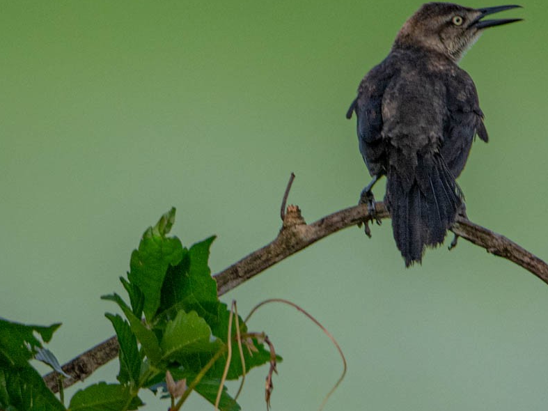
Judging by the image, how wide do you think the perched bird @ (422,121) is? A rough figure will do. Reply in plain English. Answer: Around 10cm, I'd say.
